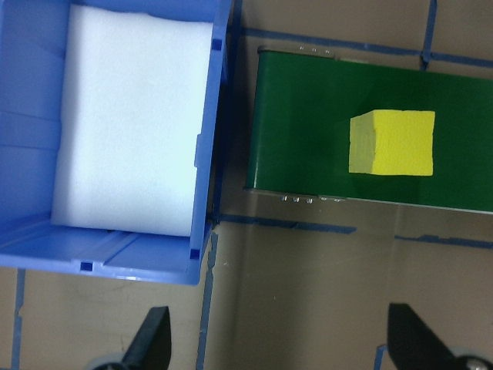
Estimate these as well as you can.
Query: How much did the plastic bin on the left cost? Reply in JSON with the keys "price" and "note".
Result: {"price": null, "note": "The bin's price can't be told from the photo."}
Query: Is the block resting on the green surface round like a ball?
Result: No, the block on the green surface is box-shaped with flat faces.
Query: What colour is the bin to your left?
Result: The bin on the left is blue.
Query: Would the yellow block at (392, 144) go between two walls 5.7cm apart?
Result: Nope
